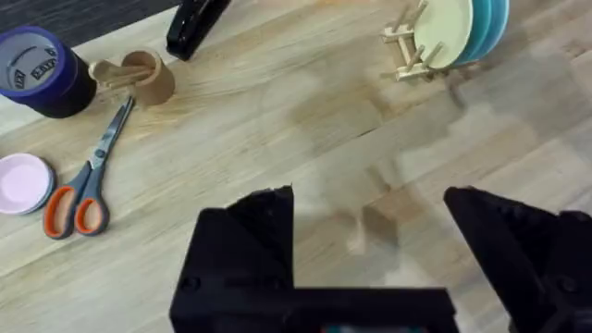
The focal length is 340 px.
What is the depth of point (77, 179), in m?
0.444
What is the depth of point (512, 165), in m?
0.484
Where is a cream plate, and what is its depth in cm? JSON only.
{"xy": [442, 32], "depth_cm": 44.8}
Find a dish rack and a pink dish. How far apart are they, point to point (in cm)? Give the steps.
Dish rack: pixel (407, 51), depth ≈ 51.3 cm
Pink dish: pixel (23, 180), depth ≈ 44.1 cm
Difference in the image plane ≈ 56.2 cm
Depth difference = 51.3 - 44.1 = 7.2 cm
Distance = √(difference in the image plane² + depth difference²) = √(56.2² + 7.2²) = 56.7 cm
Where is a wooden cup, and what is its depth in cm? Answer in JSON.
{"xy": [145, 82], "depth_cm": 43.0}
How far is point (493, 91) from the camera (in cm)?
51.1
